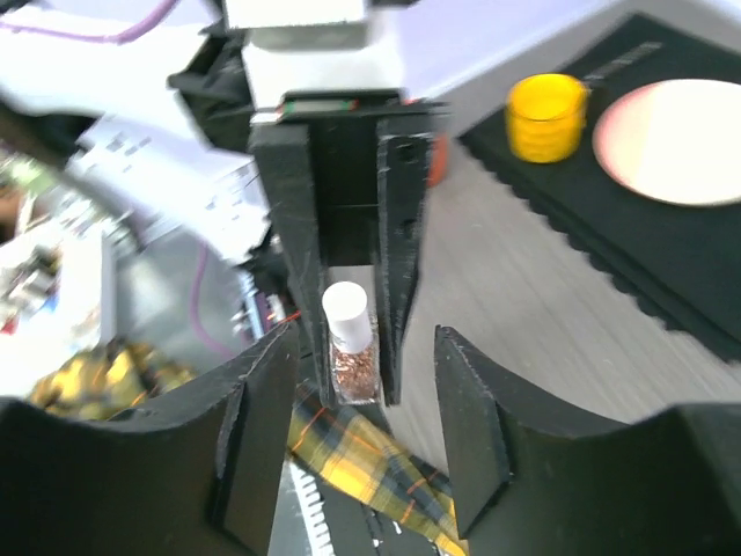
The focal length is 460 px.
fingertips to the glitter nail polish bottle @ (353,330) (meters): 0.015
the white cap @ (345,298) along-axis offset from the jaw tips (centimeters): 1.6
